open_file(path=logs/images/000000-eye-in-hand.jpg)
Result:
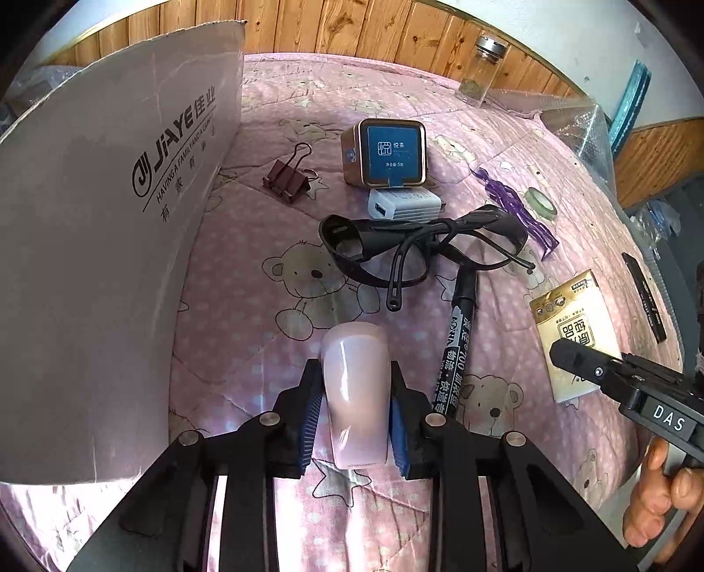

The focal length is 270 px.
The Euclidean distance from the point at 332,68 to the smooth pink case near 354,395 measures 23.1 in.
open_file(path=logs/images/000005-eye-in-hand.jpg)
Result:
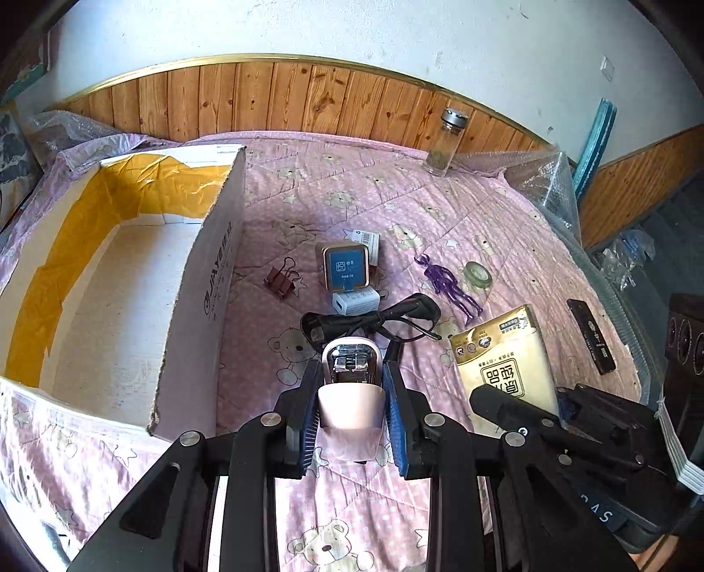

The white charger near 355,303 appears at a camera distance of 11.0 in.
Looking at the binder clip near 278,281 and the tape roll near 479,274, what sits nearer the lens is the binder clip.
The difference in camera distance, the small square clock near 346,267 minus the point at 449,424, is 7.9 in.
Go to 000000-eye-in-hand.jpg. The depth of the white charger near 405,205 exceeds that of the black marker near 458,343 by 1.2 in.
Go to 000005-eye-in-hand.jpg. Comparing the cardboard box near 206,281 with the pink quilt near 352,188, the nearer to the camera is the cardboard box.
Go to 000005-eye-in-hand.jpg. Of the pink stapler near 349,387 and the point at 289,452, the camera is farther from the pink stapler near 349,387.
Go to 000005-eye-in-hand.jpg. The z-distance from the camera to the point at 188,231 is 12.7 in.
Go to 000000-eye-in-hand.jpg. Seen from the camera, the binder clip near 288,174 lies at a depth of 7.0 in.
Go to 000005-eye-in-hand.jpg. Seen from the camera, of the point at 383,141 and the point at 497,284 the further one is the point at 383,141.
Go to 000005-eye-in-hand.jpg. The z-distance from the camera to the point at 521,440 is 2.4 in.
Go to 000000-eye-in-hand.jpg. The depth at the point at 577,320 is 5.0 in.
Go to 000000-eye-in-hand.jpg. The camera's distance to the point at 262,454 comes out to 2.5 in.
